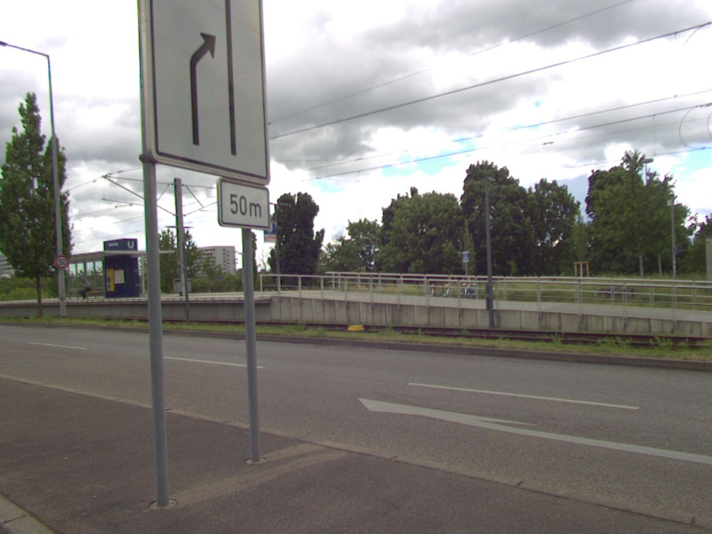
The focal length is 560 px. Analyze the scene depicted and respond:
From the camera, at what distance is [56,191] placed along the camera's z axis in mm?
23818

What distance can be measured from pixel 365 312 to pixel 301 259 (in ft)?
132

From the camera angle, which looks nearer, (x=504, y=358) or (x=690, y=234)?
(x=504, y=358)

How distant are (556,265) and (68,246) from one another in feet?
121

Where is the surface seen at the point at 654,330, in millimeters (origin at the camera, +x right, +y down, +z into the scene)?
(8081, 1659, 15260)

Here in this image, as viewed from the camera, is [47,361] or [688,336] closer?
[47,361]

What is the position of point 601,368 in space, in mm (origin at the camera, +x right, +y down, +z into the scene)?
(3992, 1602, 9139)

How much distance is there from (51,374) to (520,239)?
125ft

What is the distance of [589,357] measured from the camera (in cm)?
978

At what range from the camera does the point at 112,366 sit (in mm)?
10750

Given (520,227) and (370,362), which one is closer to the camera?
(370,362)

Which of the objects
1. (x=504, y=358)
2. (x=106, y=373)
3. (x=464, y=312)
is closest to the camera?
(x=106, y=373)

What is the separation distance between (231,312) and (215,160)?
22487 millimetres

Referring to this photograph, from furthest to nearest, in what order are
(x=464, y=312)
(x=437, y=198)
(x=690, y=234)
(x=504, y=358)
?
(x=437, y=198) > (x=690, y=234) > (x=464, y=312) > (x=504, y=358)

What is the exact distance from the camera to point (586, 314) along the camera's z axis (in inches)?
646

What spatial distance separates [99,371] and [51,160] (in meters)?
20.1

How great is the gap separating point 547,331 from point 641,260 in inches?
994

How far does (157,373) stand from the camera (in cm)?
959

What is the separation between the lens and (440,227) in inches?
1737

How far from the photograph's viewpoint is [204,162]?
3.74 meters

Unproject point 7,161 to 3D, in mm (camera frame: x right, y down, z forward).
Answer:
(-16545, -4847, 26494)

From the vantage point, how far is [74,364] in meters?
11.1

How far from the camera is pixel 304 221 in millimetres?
57830
